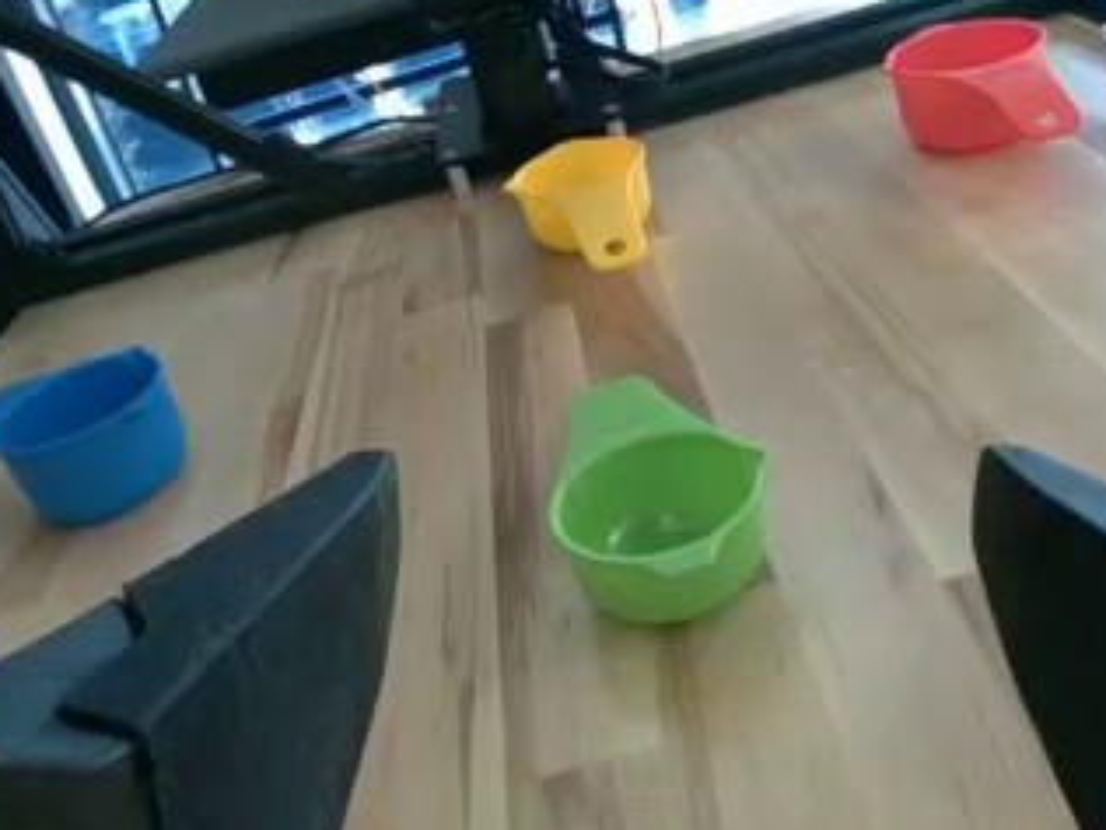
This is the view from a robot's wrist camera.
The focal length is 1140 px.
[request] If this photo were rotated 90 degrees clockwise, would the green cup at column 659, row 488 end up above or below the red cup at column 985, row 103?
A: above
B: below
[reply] A: above
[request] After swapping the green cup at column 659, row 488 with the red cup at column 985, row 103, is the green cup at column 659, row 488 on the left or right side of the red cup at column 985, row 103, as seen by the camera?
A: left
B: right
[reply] B: right
